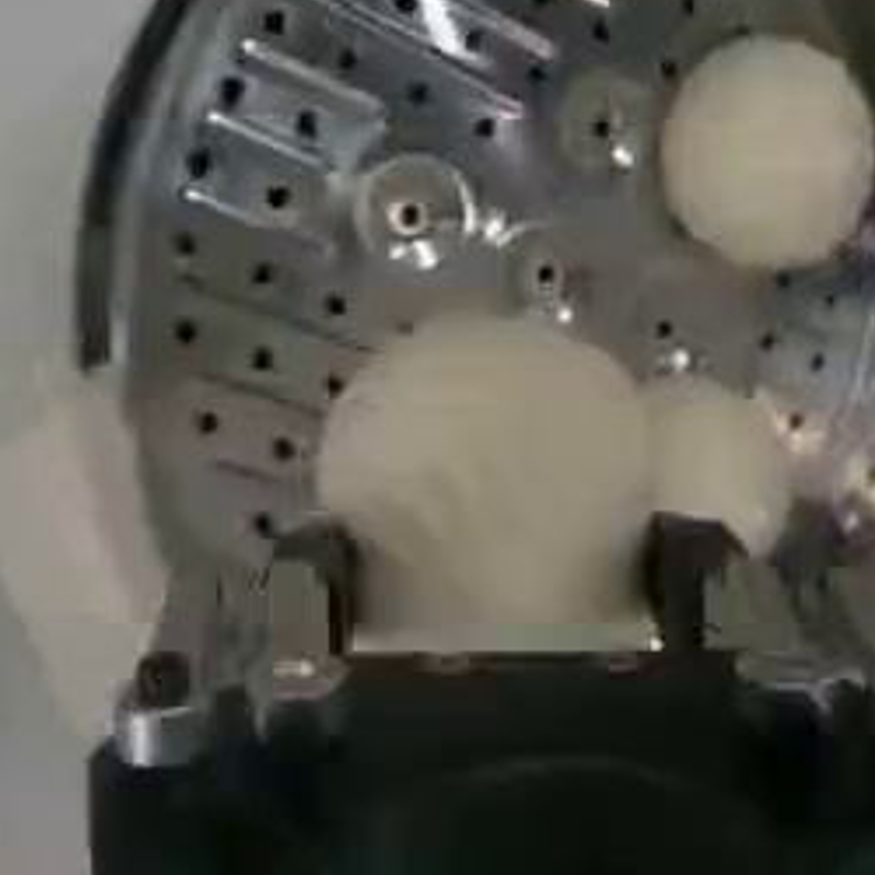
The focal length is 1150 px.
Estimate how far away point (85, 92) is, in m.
0.453
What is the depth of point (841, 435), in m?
0.408
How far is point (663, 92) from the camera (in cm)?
38.5
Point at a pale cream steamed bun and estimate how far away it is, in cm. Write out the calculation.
Position in the image: (771, 127)
Edges: (768, 36), (768, 267)
Size in the image = 267 - 36 = 231 px
Real size ≈ 7.5 cm
Depth = focal length × real size / size in the image = 1150 × 7.5 / 231 = 37.3 cm
